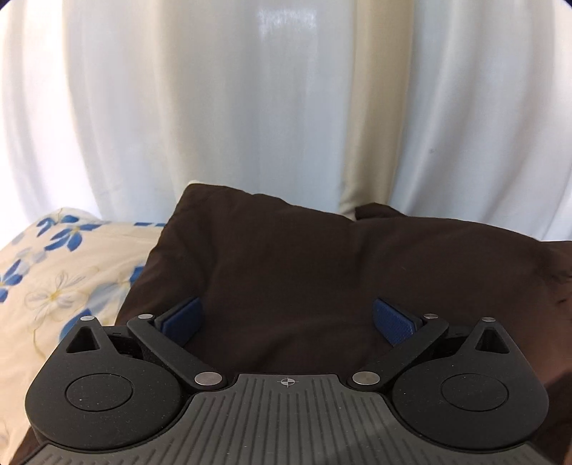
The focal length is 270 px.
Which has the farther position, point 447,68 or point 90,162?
point 90,162

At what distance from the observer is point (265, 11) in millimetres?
214

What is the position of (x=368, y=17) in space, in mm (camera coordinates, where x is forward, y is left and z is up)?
(196, -81, 221)

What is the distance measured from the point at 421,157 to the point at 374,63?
12.6cm

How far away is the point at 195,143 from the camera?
30.6cm

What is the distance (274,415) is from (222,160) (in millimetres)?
313

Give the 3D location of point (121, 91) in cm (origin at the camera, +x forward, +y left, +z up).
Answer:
(26.8, 22.0, 19.2)

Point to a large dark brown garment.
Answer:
(322, 272)

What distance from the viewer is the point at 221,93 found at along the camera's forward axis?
0.892ft

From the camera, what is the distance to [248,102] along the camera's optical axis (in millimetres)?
281

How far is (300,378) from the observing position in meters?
0.061

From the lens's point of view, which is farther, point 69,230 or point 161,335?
point 69,230

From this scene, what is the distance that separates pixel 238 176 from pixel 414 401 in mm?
320

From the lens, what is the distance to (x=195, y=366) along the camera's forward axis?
0.066 metres

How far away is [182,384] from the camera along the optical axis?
0.060m

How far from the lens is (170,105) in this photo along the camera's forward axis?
0.903 ft

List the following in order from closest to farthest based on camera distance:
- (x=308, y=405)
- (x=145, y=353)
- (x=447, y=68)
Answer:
(x=308, y=405), (x=145, y=353), (x=447, y=68)

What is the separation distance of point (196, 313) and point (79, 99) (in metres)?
0.381
